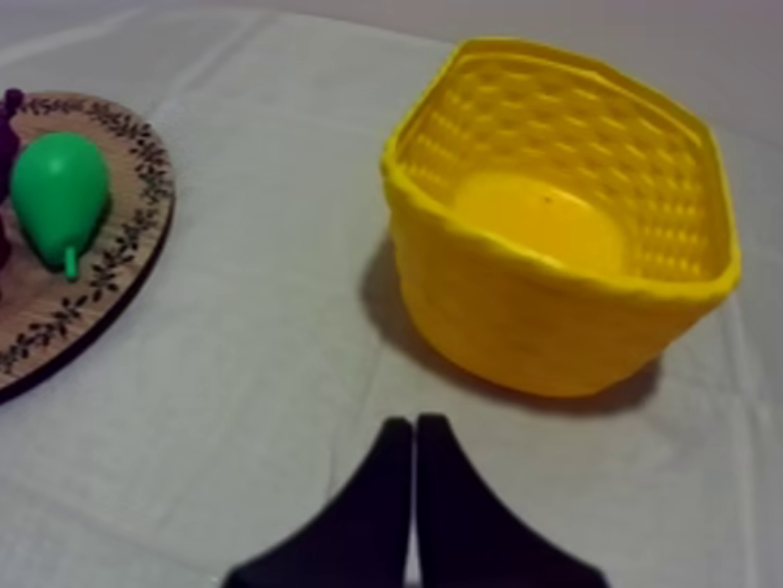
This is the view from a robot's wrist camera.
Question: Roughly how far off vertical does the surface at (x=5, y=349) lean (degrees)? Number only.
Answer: 82

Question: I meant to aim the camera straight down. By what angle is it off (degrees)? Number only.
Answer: 42

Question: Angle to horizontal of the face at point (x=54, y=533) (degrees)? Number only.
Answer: 0

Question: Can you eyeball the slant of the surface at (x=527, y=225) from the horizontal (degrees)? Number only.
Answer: 1

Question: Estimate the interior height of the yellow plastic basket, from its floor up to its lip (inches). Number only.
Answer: 4.2

